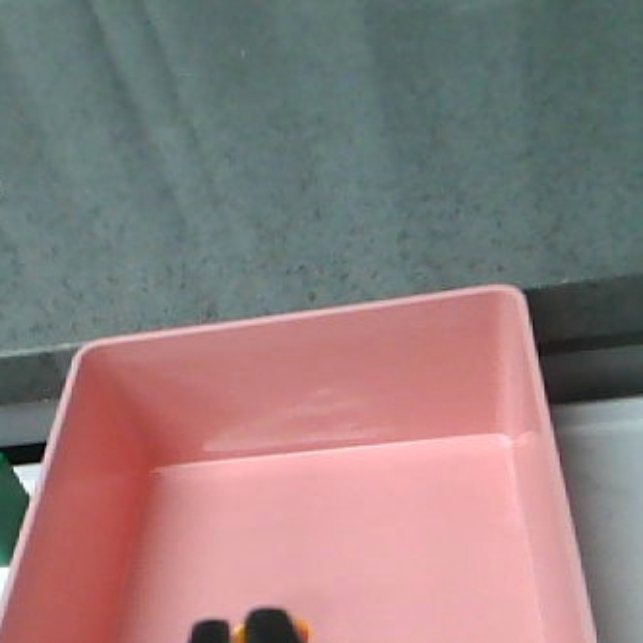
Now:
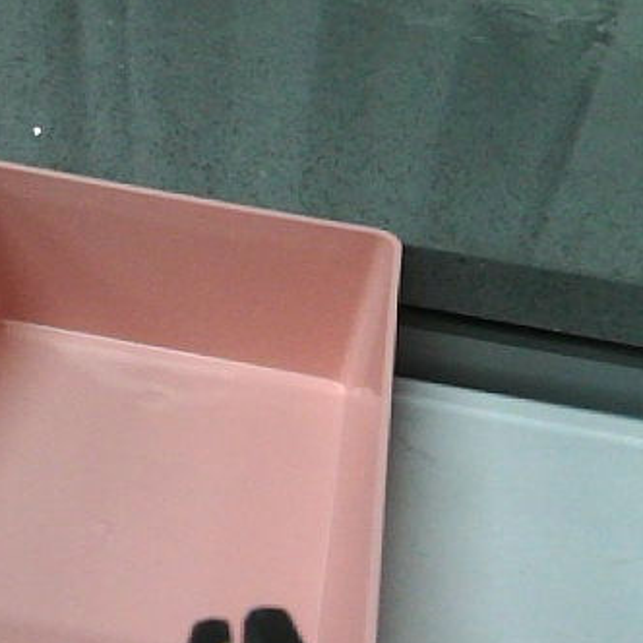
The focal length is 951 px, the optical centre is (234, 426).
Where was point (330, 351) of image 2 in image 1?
[481, 407]
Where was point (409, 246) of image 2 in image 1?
[532, 290]
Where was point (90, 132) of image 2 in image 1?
[180, 270]
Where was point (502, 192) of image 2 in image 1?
[613, 186]
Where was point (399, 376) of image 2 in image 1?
[560, 405]
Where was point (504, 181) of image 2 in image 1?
[612, 171]
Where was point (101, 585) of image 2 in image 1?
out of view
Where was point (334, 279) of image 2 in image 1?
[464, 344]
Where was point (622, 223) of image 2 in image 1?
out of view
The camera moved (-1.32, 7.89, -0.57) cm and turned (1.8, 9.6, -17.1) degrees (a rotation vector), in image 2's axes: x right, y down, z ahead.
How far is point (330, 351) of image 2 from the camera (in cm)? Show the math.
In image 1: (481, 407)
Lens distortion: small
Corrected for the turn = (481, 407) rotated by (-1.8, -9.6, 17.1) degrees = (309, 485)
Disparity in y = 485 - 351 = 134 px
Pixels from centre = 485 - 426 = 59 px
Depth = (focal length * move down - pixels from centre * move ahead) / disparity = (951 * 7.89 - 59 * (-0.57)) / 134 = (7503.39 - (-33.63)) / 134 = 7537.02 / 134 = 56.2 cm
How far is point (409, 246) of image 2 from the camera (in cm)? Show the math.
In image 1: (532, 290)
Lens distortion: small
Corrected for the turn = (532, 290) rotated by (-1.8, -9.6, 17.1) degrees = (387, 391)
Disparity in y = 391 - 246 = 145 px
Pixels from centre = 391 - 426 = -35 px
Depth = (focal length * move down - pixels from centre * move ahead) / disparity = (951 * 7.89 - (-35) * (-0.57)) / 145 = (7503.39 - 19.95) / 145 = 7483.44 / 145 = 51.6 cm
